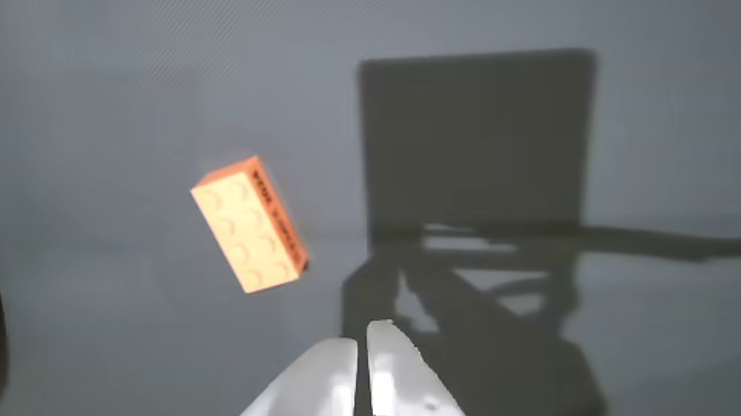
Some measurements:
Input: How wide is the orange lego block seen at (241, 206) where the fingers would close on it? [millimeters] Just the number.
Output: 21
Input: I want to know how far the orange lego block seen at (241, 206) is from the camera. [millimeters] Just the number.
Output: 150
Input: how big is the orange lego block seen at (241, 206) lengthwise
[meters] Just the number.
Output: 0.037
